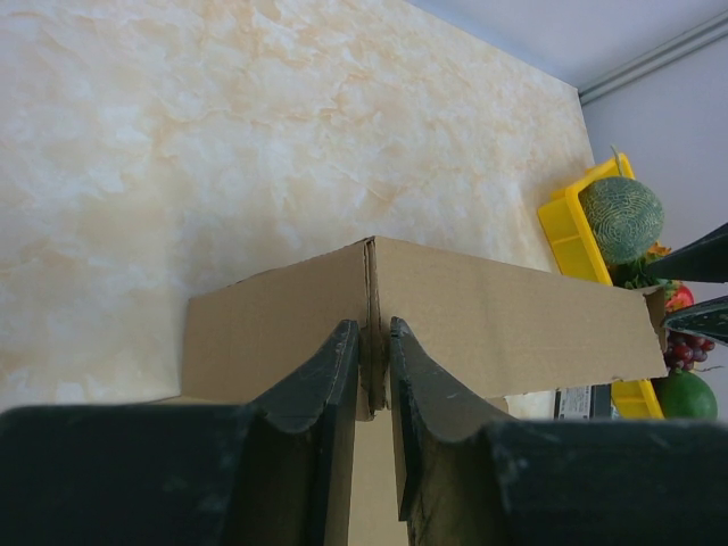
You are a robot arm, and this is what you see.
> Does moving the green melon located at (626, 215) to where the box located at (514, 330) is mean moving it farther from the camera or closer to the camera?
closer
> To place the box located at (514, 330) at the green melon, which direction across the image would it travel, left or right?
right
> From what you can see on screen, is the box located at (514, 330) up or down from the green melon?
down
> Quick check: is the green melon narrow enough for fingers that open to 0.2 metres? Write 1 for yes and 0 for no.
1
